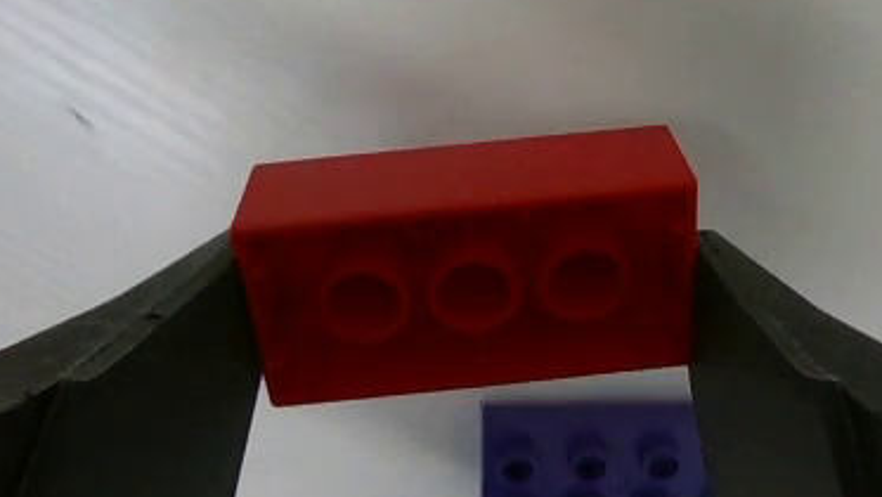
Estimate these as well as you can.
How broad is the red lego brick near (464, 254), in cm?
3.6 centimeters.

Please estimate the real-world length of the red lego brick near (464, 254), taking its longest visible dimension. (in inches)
2.5 inches.

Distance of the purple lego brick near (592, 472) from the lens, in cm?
20.3 centimeters.

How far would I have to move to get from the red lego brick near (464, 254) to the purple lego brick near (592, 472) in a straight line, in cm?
9.9 centimeters.

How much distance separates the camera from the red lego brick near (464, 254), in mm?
127 millimeters.

